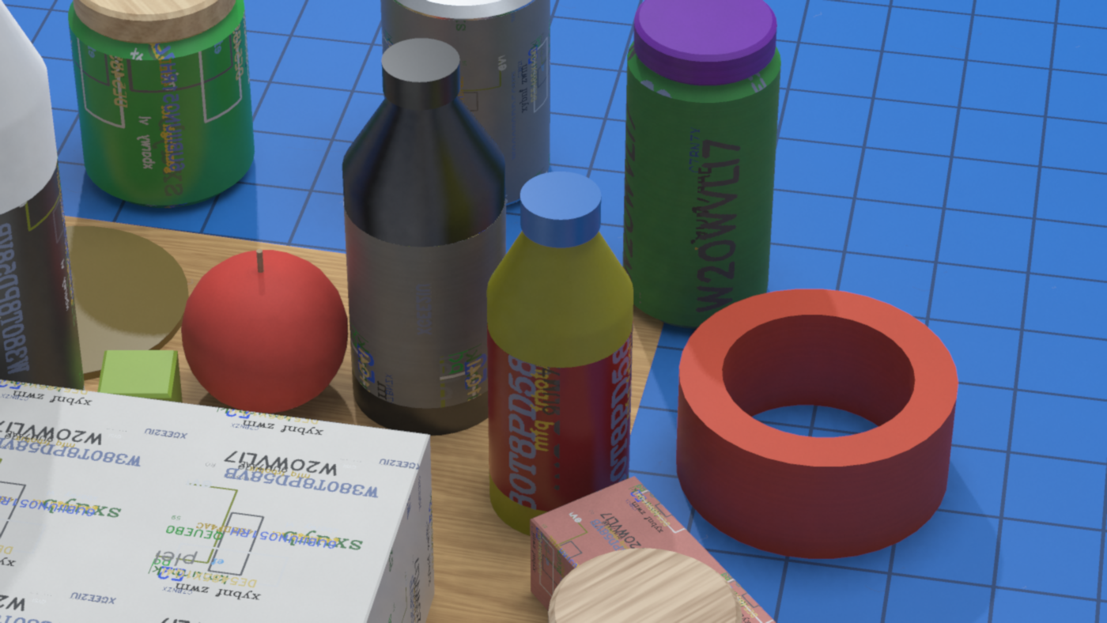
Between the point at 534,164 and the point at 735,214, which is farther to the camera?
the point at 534,164

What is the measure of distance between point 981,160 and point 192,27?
0.365 metres

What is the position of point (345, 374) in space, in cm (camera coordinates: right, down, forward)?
(-8.7, 2.6, 130.0)

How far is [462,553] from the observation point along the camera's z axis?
1.215 m

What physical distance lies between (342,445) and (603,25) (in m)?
0.425

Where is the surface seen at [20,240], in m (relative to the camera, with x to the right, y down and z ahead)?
(-0.197, -0.026, 1.149)

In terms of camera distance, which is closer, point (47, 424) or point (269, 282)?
point (47, 424)

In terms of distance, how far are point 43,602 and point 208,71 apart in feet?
1.126

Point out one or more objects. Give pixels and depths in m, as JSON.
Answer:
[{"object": "bottle", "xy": [422, 247], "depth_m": 1.209}]

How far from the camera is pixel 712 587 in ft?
3.324

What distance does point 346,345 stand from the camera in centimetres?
127.0

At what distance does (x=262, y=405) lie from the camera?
125.6 cm

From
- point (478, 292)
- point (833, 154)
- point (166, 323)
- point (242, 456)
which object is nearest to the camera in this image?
point (242, 456)

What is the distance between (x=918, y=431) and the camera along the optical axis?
1.200 meters

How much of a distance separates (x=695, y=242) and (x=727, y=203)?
0.023 m

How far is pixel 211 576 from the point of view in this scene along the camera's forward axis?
108.5 centimetres

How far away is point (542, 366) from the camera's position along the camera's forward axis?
116.6 cm

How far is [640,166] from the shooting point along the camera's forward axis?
1.280m
